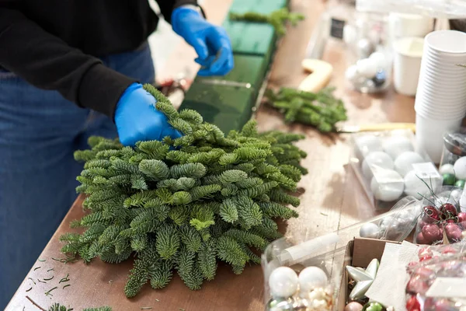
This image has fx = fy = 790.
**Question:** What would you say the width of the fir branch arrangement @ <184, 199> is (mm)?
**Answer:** 434 mm

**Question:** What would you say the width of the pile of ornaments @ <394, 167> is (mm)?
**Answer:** 170 mm

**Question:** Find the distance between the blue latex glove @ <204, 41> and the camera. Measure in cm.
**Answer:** 180.0 cm

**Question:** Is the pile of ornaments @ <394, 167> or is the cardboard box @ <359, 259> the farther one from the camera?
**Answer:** the pile of ornaments

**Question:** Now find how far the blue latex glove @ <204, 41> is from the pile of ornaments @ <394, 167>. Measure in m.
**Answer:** 0.561 m

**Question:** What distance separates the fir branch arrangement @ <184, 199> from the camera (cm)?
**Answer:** 131.7 cm

